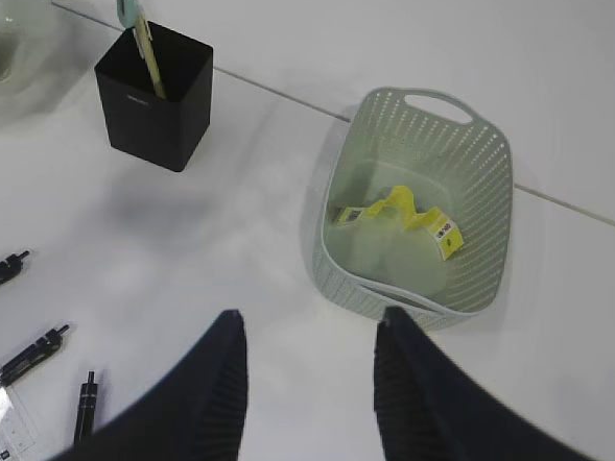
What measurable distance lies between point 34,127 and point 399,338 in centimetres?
49.5

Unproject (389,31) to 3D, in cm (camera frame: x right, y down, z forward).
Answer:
(10.6, -25.6, 65.3)

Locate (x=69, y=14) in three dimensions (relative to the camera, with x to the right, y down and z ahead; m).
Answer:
(-0.265, -0.241, 0.572)

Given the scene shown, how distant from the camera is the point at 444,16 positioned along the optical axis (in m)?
0.686

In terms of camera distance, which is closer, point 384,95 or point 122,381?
point 122,381

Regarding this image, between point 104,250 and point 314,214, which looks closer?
point 104,250

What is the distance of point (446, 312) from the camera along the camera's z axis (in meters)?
0.375

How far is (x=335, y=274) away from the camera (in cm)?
39.2

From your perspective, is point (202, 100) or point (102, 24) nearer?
point (202, 100)

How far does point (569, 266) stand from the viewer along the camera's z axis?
1.730 feet

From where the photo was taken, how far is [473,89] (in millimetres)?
629

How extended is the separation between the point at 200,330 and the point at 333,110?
28.7cm

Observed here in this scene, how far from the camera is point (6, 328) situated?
403mm

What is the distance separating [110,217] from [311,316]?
0.658 ft

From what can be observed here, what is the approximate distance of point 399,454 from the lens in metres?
0.100

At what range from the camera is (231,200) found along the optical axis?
0.494 m

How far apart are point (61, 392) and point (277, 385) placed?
161 millimetres
